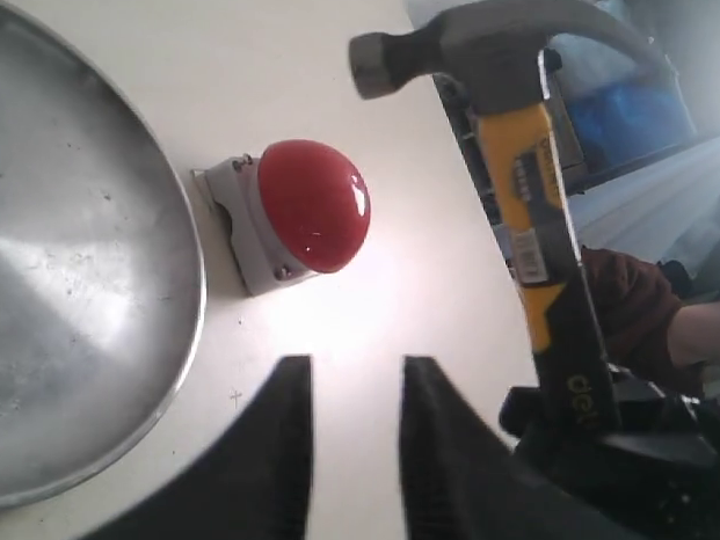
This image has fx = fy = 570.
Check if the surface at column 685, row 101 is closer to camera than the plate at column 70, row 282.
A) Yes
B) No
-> B
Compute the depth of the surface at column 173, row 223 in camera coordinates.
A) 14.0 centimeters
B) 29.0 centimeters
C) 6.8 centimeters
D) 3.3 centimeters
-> B
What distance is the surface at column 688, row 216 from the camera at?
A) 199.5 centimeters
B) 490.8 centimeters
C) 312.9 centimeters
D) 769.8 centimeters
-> A
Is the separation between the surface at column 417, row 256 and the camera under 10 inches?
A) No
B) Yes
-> A
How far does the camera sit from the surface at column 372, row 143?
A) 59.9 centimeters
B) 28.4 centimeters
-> A
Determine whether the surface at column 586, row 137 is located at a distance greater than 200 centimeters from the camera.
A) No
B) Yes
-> B
